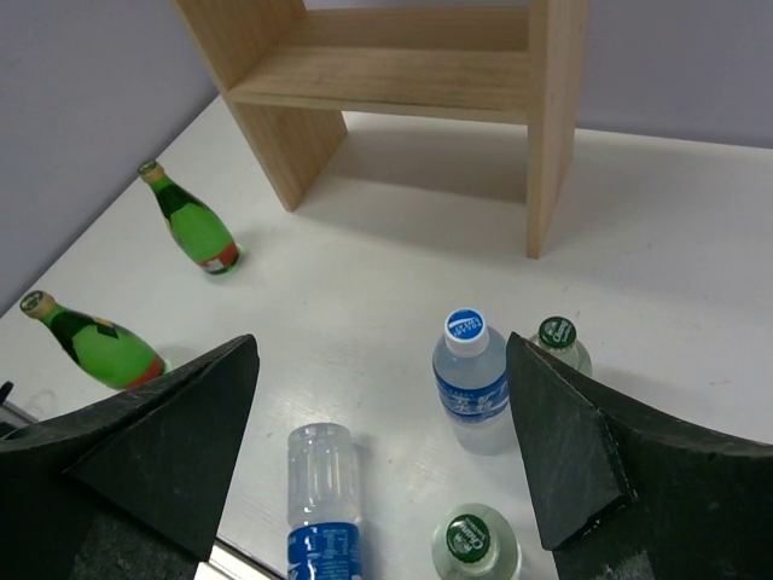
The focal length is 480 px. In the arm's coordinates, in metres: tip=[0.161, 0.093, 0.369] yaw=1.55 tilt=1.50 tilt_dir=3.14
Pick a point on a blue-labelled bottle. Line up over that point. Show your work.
Blue-labelled bottle: at (323, 494)
Where the gripper would land: (466, 502)
Offset right in the image ~ -0.141 m
Offset up in the image ~ 0.027 m
Image right, in the arm's axes = (cos(yaw), sin(yaw)) = (cos(1.55), sin(1.55)) = (0.021, 1.000)
Image up, in the arm's axes = (-sin(yaw), cos(yaw)) = (-1.000, 0.021)
Move = offset right * image right + offset up * image up = -0.141 * (0.021, 1.000) + 0.027 * (-1.000, 0.021) = (-0.030, -0.140) m
New position = tip + move = (0.161, 0.093) + (-0.030, -0.140) = (0.131, -0.047) m
Length of the move = sqrt((-0.030)**2 + (-0.140)**2) = 0.143 m
Already lined up (within 0.02 m)? 0.143 >= 0.02, so no
